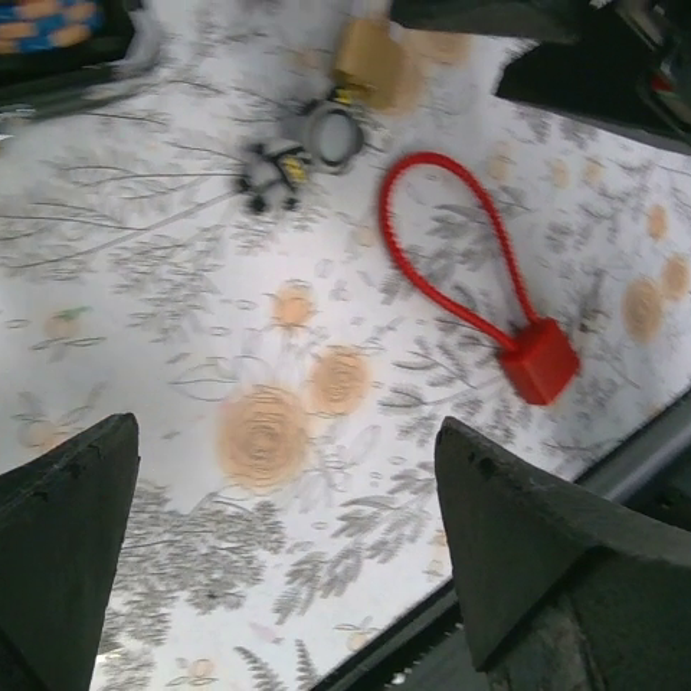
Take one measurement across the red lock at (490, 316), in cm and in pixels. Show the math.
True size ~ 13.8 cm
Opposite edges: (402, 158), (539, 404)
Size in pixels = sqrt((539 - 402)**2 + (404 - 158)**2) = 282 px
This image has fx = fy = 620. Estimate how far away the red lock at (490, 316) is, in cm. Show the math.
Depth = focal length * true size / size in pixels = 620 * 13.8 / 282 = 30.3 cm
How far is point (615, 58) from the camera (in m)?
0.204
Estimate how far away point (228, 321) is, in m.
0.240
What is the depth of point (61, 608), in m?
0.102
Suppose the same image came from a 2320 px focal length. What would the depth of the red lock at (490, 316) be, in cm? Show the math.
Depth = focal length * true size / size in pixels = 2320 * 13.8 / 282 = 113.5 cm
